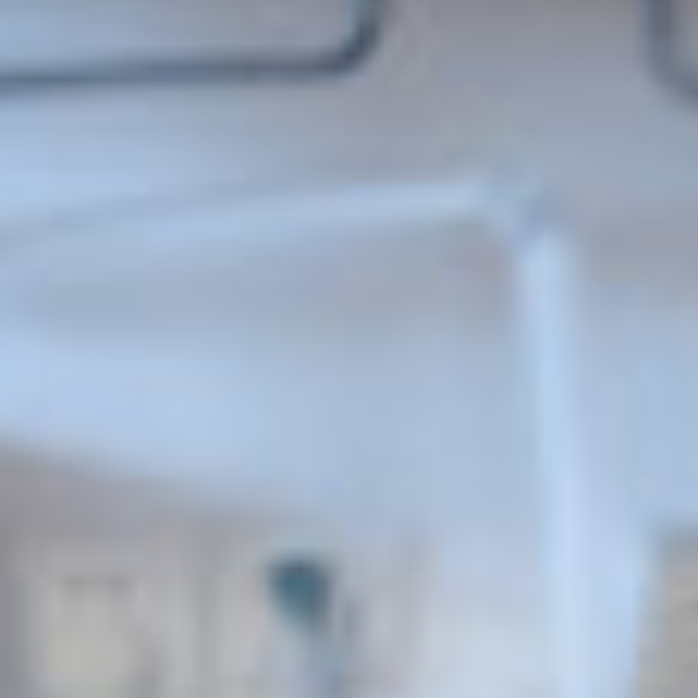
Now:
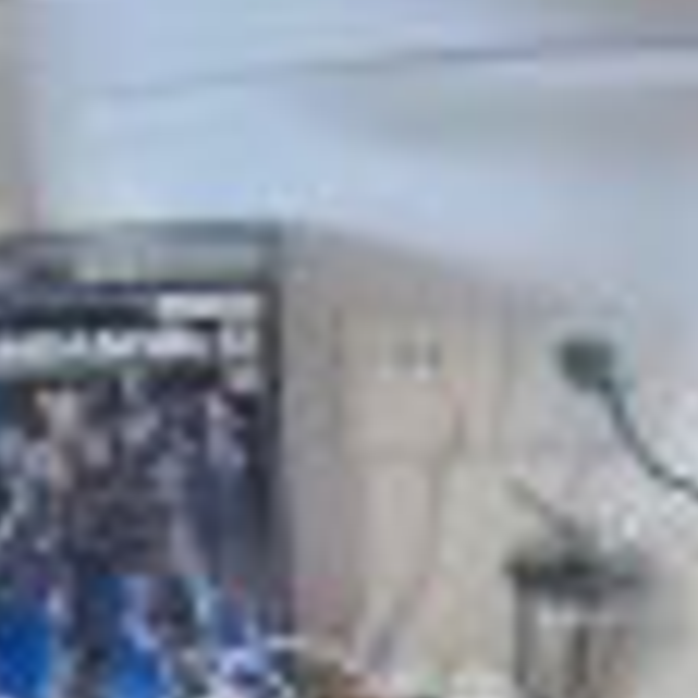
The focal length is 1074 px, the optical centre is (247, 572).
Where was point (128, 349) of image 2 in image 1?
out of view
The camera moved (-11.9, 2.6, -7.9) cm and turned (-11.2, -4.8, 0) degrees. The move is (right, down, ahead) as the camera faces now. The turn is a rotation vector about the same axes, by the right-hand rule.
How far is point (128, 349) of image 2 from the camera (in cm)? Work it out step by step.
Same point in image 1: out of view, so can't triangulate
Depth ≈ 49.4 cm
